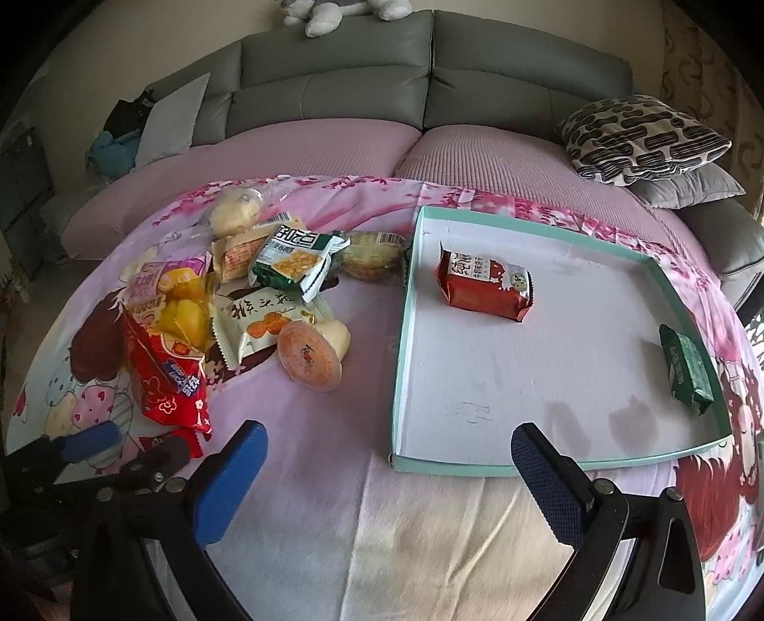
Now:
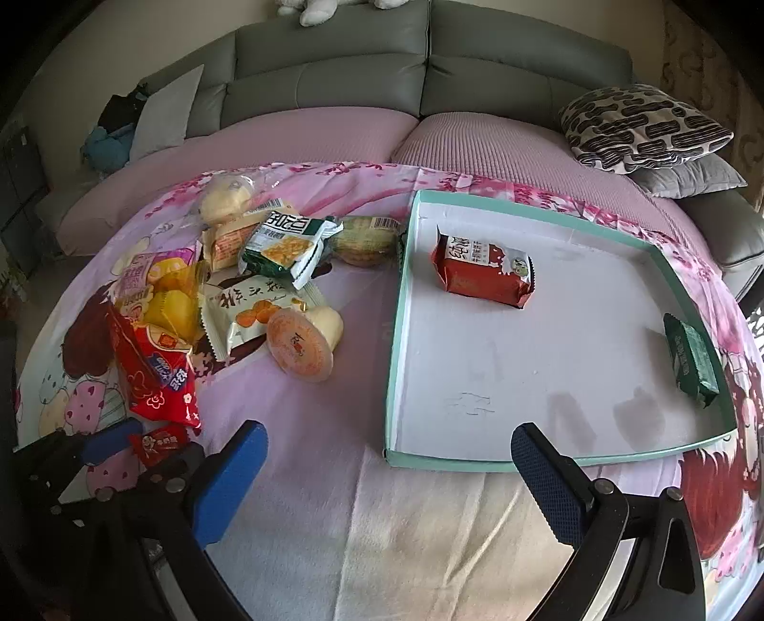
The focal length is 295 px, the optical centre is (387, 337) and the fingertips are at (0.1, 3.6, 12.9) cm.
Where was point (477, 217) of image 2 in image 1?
[479, 233]
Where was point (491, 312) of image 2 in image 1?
[491, 326]
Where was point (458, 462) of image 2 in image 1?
[460, 465]
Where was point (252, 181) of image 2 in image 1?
[261, 194]
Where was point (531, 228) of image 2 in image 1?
[530, 243]
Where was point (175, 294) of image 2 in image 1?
[187, 304]
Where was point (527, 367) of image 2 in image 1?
[525, 378]
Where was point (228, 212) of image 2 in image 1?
[238, 224]
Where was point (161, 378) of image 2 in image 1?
[177, 384]
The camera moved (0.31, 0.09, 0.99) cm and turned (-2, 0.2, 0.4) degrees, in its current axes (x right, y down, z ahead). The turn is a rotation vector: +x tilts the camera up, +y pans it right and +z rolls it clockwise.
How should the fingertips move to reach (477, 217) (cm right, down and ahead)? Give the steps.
In image 1: (479, 233)
Lens distortion: small
Corrected for the turn = (479, 233) rotated by (2, -0.2, -0.4) degrees = (478, 221)
Shift in y = 221 − 217 = 4 px, too small to triangulate
Depth ≈ 25.6 cm
Right of the camera ≈ 8.7 cm
Down from the camera ≈ -11.5 cm
Offset = (right, down, depth) − fingertips = (8.7, -11.5, 25.6) − (0.1, 3.6, 12.9) = (8.6, -15.1, 12.7) cm
Between the fingers? no
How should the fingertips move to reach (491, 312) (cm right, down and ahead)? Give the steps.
In image 1: (491, 326)
Lens distortion: small
Corrected for the turn = (491, 326) rotated by (2, -0.2, -0.4) degrees = (490, 315)
Shift in y = 315 − 312 = 3 px, too small to triangulate
Depth ≈ 19.6 cm
Right of the camera ≈ 7.3 cm
Down from the camera ≈ -1.7 cm
Offset = (right, down, depth) − fingertips = (7.3, -1.7, 19.6) − (0.1, 3.6, 12.9) = (7.2, -5.3, 6.7) cm
Between the fingers? no
